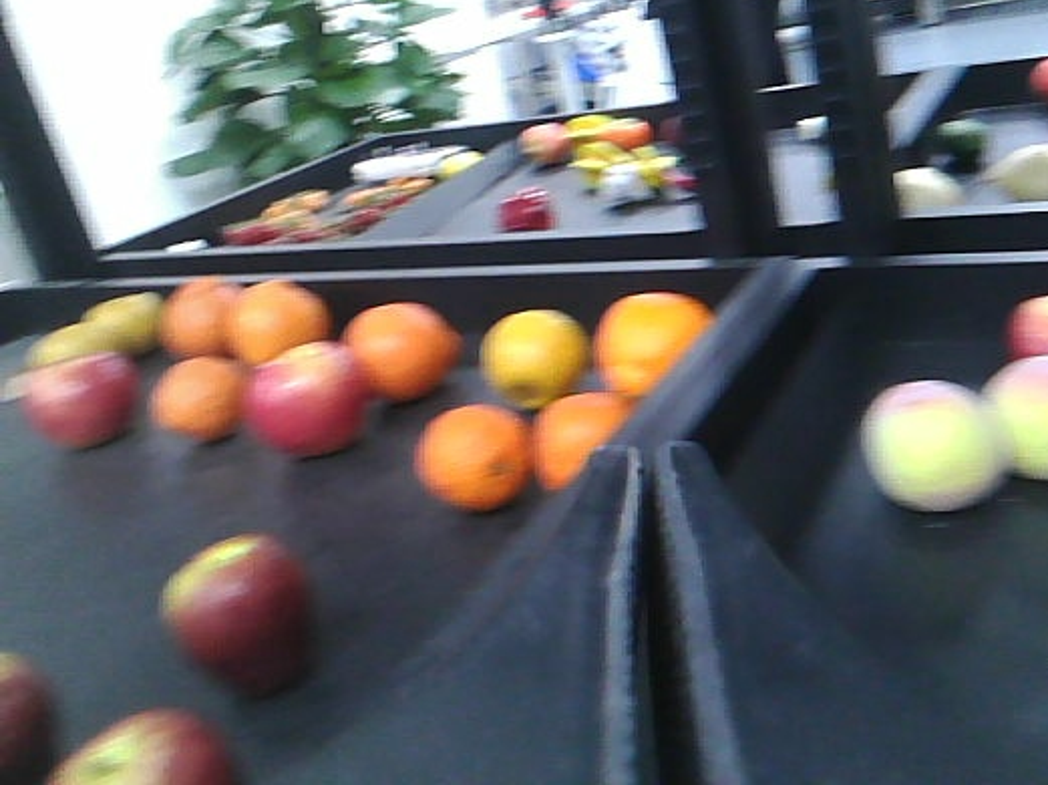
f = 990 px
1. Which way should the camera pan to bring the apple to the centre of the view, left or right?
left
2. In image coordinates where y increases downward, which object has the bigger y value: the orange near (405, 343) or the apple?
the apple
